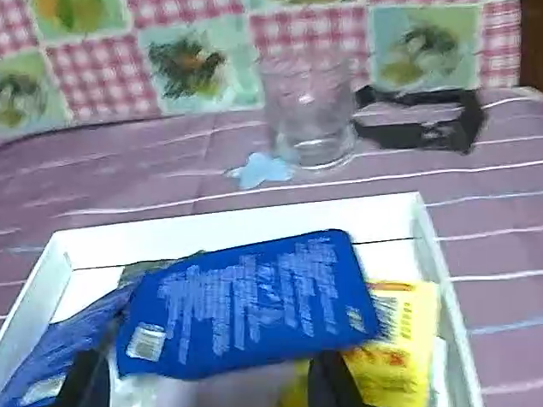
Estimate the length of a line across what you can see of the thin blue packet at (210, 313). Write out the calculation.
Real size ≈ 12.7 cm
Edge pixels: (118, 333), (365, 281)
Apparent size = √((365 - 118)² + (333 - 281)²) = 252 px
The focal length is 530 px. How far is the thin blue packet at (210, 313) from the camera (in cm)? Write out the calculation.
Depth = focal length × real size / apparent size = 530 × 12.7 / 252 = 26.7 cm
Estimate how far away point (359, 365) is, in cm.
23.2
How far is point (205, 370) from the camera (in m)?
0.234
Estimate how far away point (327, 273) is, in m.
0.262
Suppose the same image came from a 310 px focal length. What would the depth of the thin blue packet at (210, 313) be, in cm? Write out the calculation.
Depth = focal length × real size / apparent size = 310 × 12.7 / 252 = 15.6 cm
